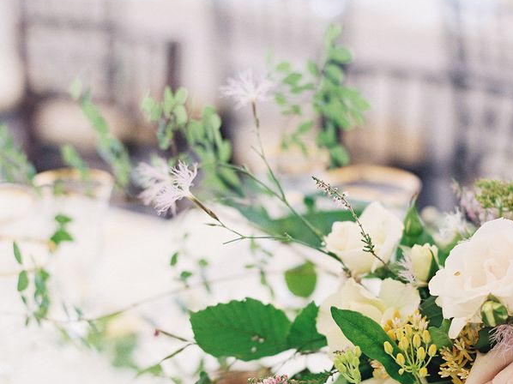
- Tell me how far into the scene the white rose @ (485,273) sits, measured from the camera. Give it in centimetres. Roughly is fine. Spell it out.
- seventy-four centimetres
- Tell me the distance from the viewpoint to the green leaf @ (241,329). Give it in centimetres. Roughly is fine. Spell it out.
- eighty-three centimetres
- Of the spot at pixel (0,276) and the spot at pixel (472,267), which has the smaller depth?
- the spot at pixel (472,267)
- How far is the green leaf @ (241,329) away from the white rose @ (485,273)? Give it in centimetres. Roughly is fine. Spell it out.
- eighteen centimetres
